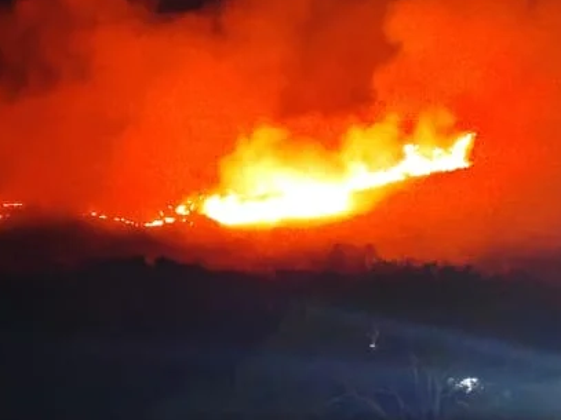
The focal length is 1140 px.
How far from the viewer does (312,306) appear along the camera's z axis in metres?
23.4

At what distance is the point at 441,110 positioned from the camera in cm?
3882

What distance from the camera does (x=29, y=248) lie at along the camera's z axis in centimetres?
3854

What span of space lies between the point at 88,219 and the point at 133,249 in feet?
13.2

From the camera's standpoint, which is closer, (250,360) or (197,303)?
(250,360)

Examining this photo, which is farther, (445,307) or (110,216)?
(110,216)

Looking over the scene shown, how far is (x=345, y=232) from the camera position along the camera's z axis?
1439 inches

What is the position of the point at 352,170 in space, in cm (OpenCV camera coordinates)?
(241, -133, 3919)

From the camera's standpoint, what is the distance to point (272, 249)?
119 feet

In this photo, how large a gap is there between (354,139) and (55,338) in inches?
551

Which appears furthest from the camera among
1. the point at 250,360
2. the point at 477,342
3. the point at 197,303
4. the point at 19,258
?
the point at 19,258

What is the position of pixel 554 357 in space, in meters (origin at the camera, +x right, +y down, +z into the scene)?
(4.57, 2.48, 19.22)

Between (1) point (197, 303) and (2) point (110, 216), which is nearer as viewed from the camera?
(1) point (197, 303)

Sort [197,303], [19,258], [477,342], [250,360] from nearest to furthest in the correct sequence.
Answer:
1. [477,342]
2. [250,360]
3. [197,303]
4. [19,258]

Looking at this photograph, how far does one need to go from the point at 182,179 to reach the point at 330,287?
15.5m

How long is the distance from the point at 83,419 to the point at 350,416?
9.04 meters

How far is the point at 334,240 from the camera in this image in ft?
118

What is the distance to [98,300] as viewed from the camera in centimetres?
3260

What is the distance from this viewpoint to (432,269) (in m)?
23.0

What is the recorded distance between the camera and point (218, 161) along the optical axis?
41.0 meters

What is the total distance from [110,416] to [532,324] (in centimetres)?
891

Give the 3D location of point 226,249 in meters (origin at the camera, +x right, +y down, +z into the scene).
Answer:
(-1.77, 1.31, 36.93)

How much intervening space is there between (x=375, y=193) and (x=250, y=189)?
468 cm
